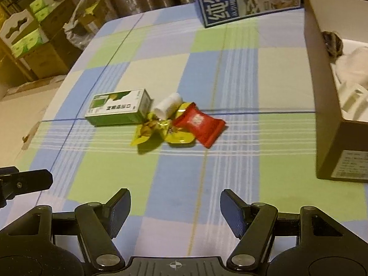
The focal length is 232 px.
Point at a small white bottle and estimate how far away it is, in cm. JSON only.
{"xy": [166, 105], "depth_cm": 36.6}
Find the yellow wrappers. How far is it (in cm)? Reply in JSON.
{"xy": [179, 136], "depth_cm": 34.8}
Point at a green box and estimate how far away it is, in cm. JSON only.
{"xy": [118, 107], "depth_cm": 39.6}
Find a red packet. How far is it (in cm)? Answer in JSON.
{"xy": [198, 124], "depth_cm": 33.7}
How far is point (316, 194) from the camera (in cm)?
24.3
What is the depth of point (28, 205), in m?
0.365
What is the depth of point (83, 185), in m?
0.356
